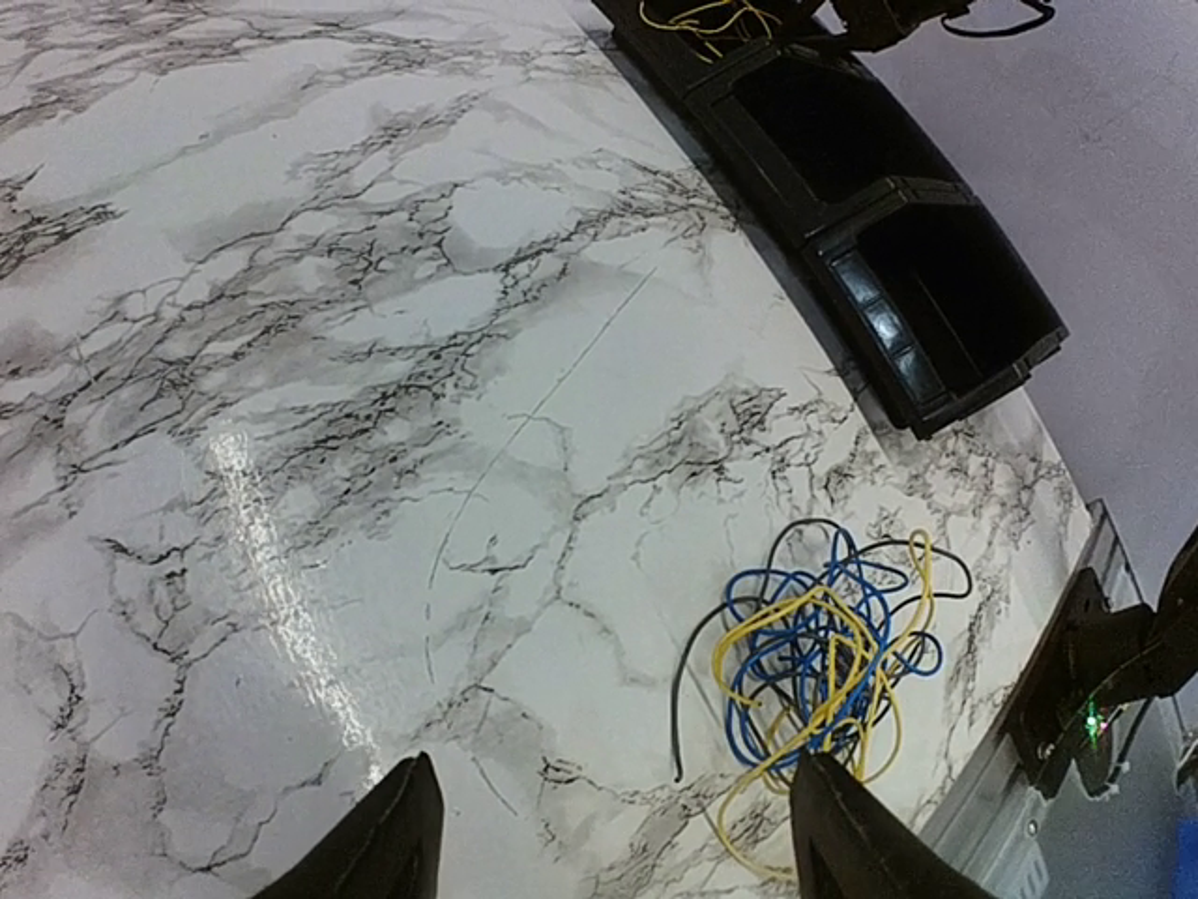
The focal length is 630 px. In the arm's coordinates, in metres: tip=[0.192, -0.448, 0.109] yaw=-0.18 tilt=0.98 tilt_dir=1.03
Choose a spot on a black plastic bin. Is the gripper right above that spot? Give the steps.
Black plastic bin: at (929, 294)
Spot straight below the gripper: (469, 770)
Offset right in the image ≈ 0.313 m
Offset up in the image ≈ 0.301 m
Image right, in the arm's axes = (cos(yaw), sin(yaw)) = (cos(-0.18), sin(-0.18)) = (0.984, -0.179)
Image up, in the arm's axes = (-sin(yaw), cos(yaw)) = (0.179, 0.984)
Move = offset right × image right + offset up × image up = 0.313 × (0.984, -0.179) + 0.301 × (0.179, 0.984) = (0.362, 0.240) m
Target = tip + move = (0.192, -0.448) + (0.362, 0.240) = (0.554, -0.208) m
Distance to move = √(0.362² + 0.240²) = 0.434 m
Lined up (within 0.02 m)? 0.434 ≥ 0.02, so no
